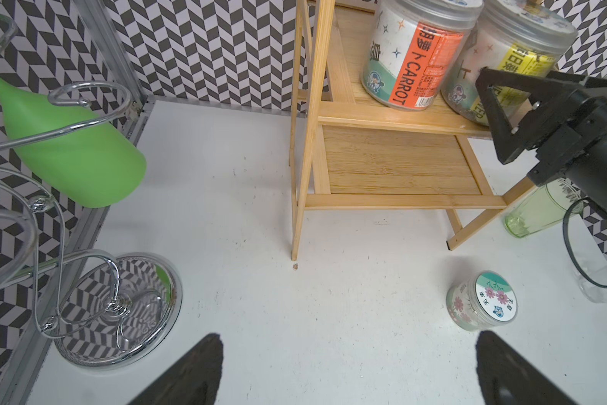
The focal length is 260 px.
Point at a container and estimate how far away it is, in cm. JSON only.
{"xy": [428, 9], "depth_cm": 18.7}
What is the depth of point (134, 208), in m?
0.45
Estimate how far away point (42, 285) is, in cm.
39.9
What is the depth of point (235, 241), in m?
0.46
